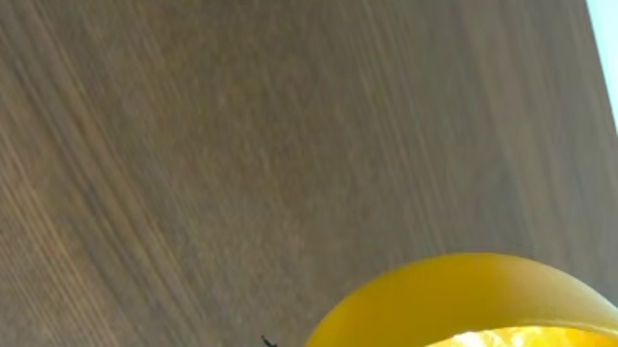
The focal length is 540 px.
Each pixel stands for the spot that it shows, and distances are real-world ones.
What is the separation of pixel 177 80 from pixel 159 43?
0.71 inches

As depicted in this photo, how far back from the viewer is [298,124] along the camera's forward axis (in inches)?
11.36

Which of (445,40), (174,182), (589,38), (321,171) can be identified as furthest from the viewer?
(589,38)

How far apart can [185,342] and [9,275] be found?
83 millimetres

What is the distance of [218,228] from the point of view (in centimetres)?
26.1

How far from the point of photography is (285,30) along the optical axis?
28.6cm

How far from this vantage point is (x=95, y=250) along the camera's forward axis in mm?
229

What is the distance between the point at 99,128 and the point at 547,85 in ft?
1.09

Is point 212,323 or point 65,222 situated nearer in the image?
point 65,222

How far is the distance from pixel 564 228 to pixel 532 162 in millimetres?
65

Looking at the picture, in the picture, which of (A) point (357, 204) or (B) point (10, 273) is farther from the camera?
(A) point (357, 204)

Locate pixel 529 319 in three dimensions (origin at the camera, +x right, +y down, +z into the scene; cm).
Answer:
(3.2, 2.1, 7.7)

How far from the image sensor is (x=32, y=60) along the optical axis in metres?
0.22

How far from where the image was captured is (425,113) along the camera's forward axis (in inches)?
13.42

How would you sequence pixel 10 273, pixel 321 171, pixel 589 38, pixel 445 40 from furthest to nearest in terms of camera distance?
pixel 589 38 > pixel 445 40 > pixel 321 171 > pixel 10 273

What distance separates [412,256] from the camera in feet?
1.09

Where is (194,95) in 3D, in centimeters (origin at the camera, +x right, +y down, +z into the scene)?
(-5.5, -3.7, 25.7)

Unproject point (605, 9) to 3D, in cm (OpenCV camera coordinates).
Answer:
(23.7, -13.1, 43.3)

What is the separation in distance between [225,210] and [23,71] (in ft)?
0.35

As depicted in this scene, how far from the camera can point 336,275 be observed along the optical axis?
0.30 m

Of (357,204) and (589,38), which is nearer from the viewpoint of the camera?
(357,204)

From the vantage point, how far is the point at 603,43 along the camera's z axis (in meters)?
0.45
